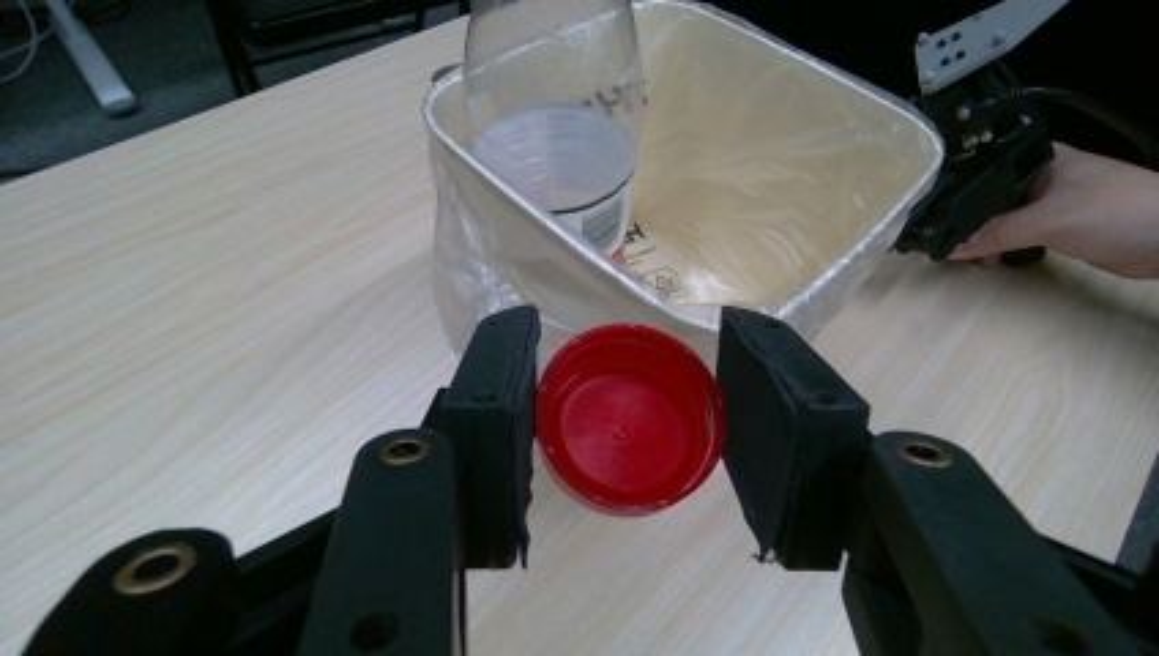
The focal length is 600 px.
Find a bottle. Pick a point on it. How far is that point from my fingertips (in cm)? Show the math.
Where the fingertips would meet: at (630, 367), depth ≈ 11.4 cm
Bottle: at (553, 75), depth ≈ 17.9 cm
Ahead = object depth − fingertip depth = 17.9 − 11.4 = 6.5 cm
Right of the fingertips ≈ -1.7 cm
Down from the fingertips ≈ -8.4 cm
Distance = √(ahead² + right² + down²) = √(6.5² + (-1.7)² + (-8.4)²) = 10.8 cm
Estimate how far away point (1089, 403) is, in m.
0.334
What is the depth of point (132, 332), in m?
0.320
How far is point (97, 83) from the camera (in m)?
1.409
